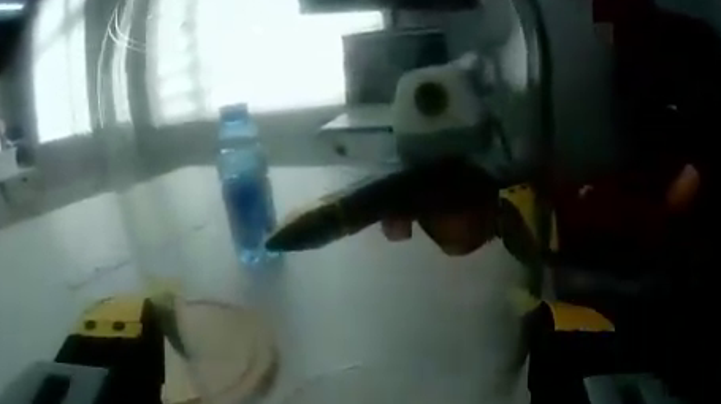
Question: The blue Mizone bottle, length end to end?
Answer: roughly 21.1 cm

